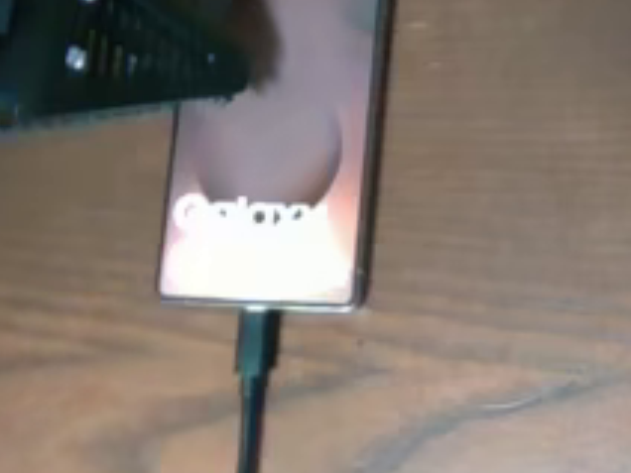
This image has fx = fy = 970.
From the look of it, the spot at pixel [105, 257] is 0.40 m from the camera.
Compared with the spot at pixel [495, 429], the spot at pixel [28, 257] is farther from the lens by 0.09 m.
The image puts the spot at pixel [620, 138] at a depth of 0.32 m.
The distance between the lens and the spot at pixel [373, 34] is 0.36 m.
The distance separating the spot at pixel [480, 227] and the spot at pixel [373, 34] is roughly 0.09 m.
The spot at pixel [620, 367] has a depth from the camera of 0.30 m.
